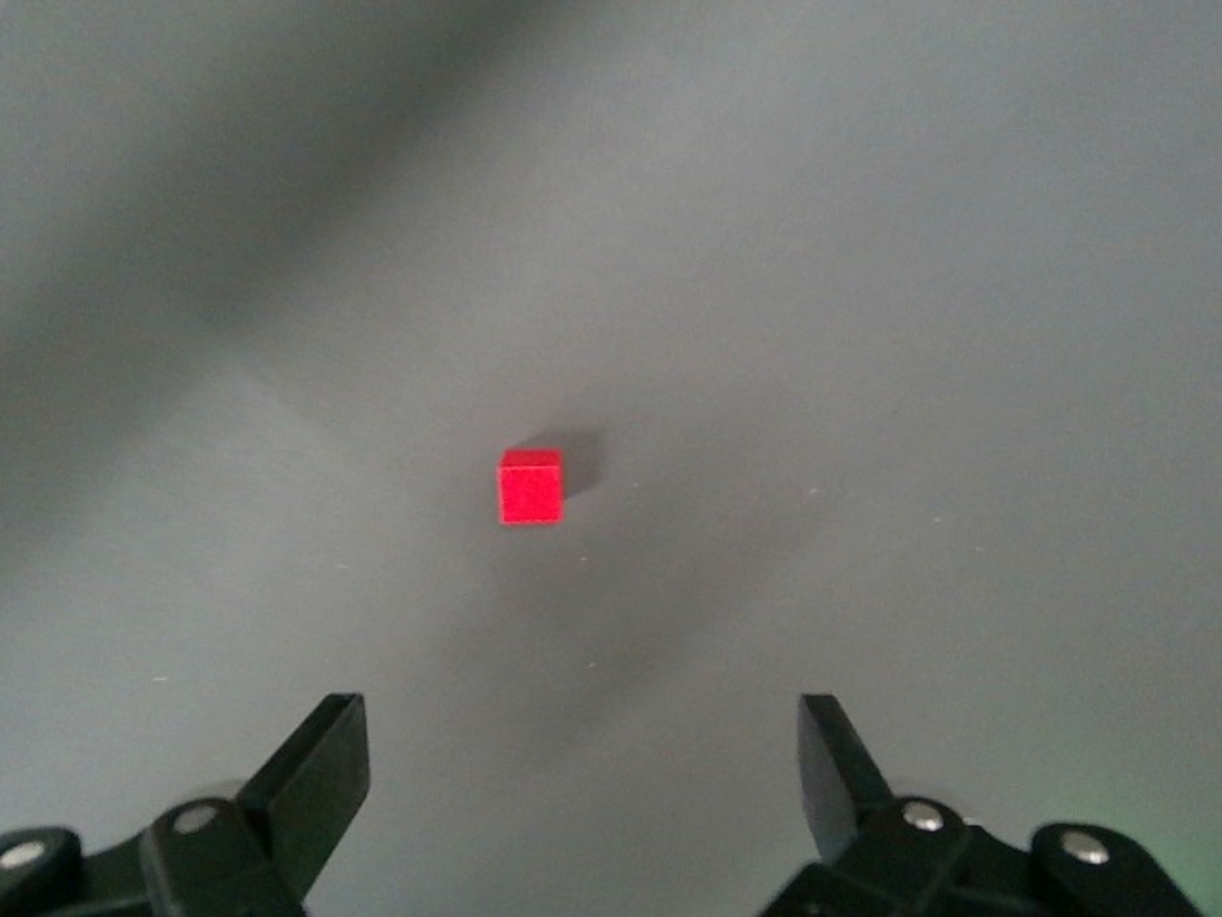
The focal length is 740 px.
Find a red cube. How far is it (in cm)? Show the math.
Pixel: (531, 482)
Endpoints: (530, 449), (530, 522)
Size in pixels = 522 − 449 = 73 px
Real size ≈ 4.4 cm
Depth = focal length × real size / size in pixels = 740 × 4.4 / 73 = 44.6 cm
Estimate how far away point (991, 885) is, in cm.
9.7
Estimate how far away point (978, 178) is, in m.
0.426
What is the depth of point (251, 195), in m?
0.413
